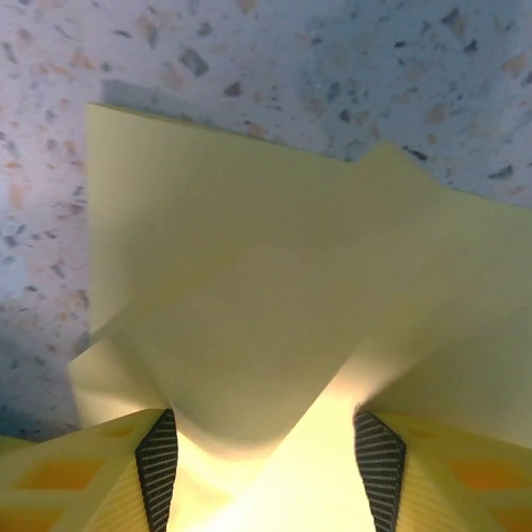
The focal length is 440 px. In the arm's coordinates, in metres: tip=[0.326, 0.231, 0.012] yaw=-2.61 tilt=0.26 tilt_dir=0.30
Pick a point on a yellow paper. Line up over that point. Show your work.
Yellow paper: pixel (261, 268)
Spot straight below the gripper: (273, 424)
Offset right in the image: about -0.002 m
Offset up in the image: about 0.037 m
Image right, in the arm's axes = (cos(yaw), sin(yaw)) = (cos(-2.61), sin(-2.61)) = (-0.862, -0.507)
Image up, in the arm's axes = (-sin(yaw), cos(yaw)) = (0.507, -0.862)
Move = offset right * image right + offset up * image up = -0.002 * (-0.862, -0.507) + 0.037 * (0.507, -0.862) = (0.020, -0.031) m
Goal = tip + move = (0.326, 0.231) + (0.020, -0.031) = (0.346, 0.200) m
Length of the move = sqrt(0.020^2 + (-0.031)^2) = 0.037 m
Lined up before moving (within 0.02 m)? 0.037 >= 0.02, so no
